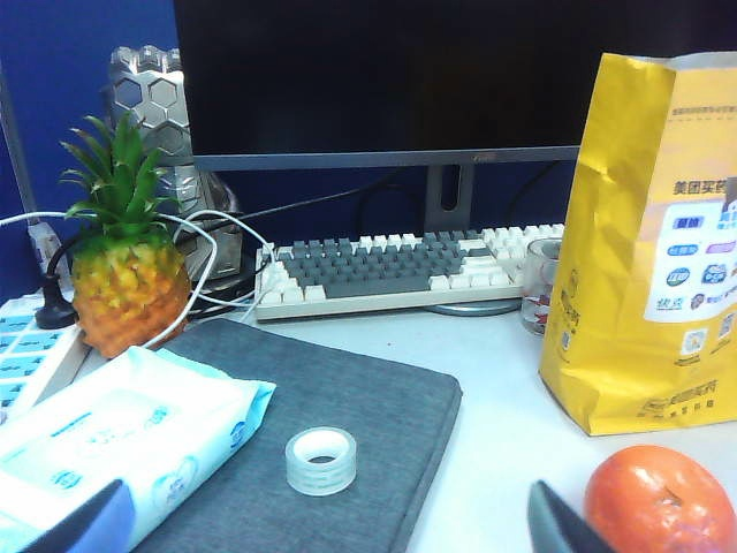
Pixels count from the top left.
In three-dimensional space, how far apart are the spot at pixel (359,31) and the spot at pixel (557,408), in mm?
Somewhere around 391 millimeters.
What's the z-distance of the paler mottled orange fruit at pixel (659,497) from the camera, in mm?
I'd say 268 millimeters.
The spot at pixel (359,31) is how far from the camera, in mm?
It's roughly 504 millimeters from the lens.
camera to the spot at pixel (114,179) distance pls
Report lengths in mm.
Close to 450 millimeters.
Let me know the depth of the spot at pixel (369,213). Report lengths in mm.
About 699 millimeters from the camera.
